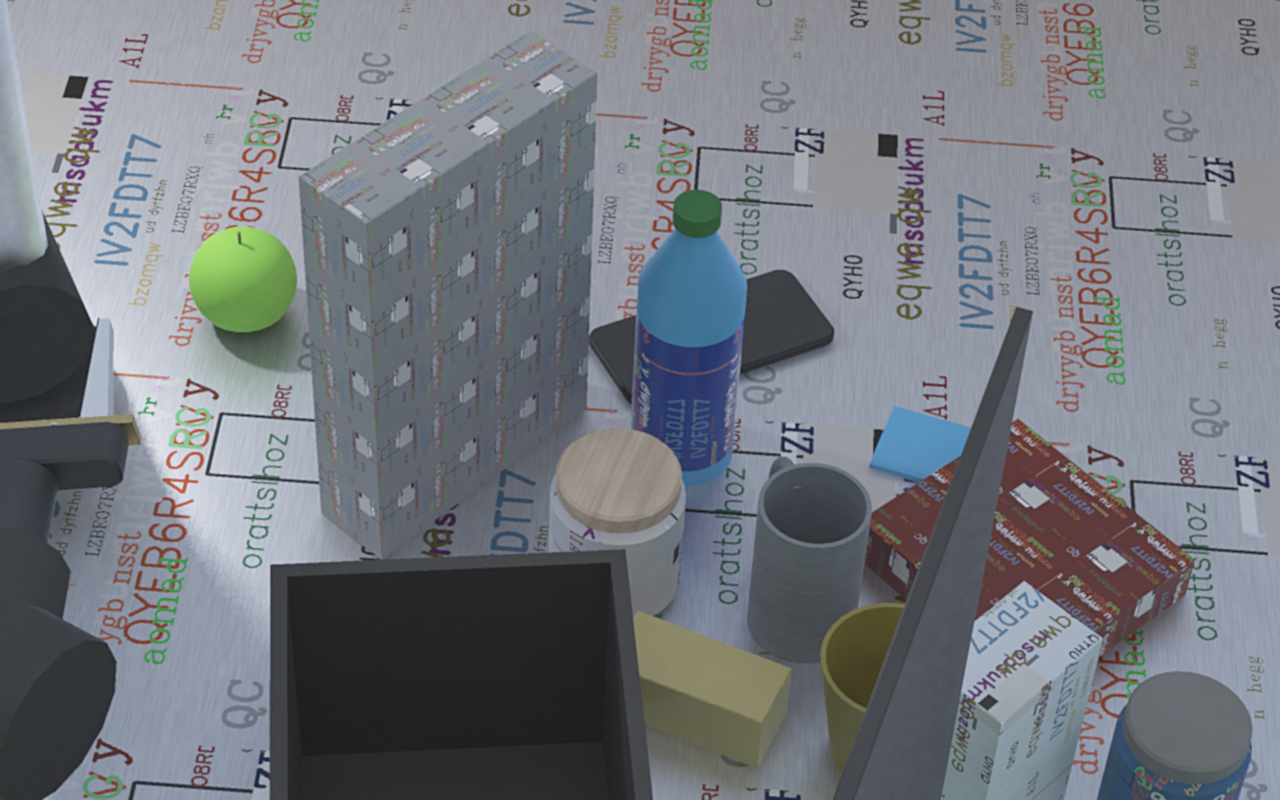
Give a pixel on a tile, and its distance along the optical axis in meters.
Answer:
[917, 444], 1.909 meters

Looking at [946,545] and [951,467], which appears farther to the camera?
[951,467]

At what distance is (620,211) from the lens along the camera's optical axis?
2065mm

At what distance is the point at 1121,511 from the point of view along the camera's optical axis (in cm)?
183.1

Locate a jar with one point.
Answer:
[623, 508]

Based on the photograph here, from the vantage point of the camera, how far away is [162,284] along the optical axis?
2.00 meters

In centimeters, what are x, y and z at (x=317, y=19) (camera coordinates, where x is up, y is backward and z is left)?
(29.4, -220.4, 24.9)

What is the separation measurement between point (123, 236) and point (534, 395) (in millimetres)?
358

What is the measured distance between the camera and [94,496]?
1.86m

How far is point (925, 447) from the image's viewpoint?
190.7cm

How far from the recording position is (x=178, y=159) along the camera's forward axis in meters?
2.09

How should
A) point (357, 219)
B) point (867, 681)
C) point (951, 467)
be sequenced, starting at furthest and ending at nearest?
point (951, 467) > point (867, 681) > point (357, 219)

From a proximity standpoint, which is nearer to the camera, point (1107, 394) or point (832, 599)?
point (832, 599)

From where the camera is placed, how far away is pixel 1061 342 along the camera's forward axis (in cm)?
198.7

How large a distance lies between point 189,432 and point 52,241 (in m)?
0.16

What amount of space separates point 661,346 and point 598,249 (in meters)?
0.26

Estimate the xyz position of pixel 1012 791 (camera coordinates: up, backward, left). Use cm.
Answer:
(-22.3, -162.6, -21.2)

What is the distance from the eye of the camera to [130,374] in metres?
1.93

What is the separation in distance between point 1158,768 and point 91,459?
0.62 metres
